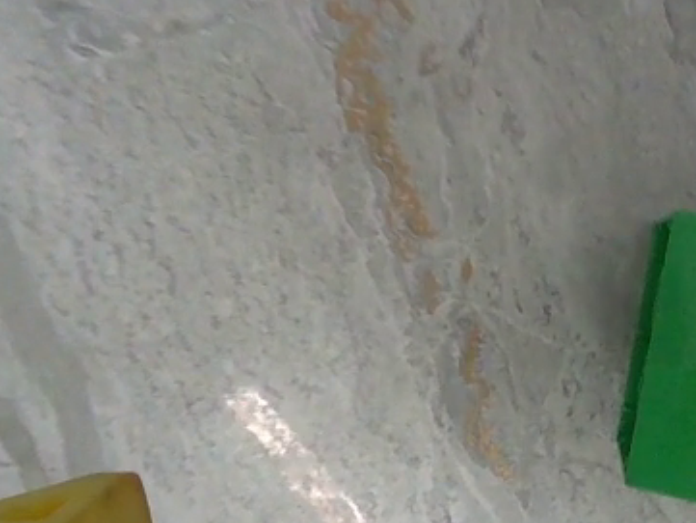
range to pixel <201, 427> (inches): 7
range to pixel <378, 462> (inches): 7
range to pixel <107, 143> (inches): 7
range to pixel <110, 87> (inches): 7
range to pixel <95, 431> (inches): 8
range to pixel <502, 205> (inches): 6
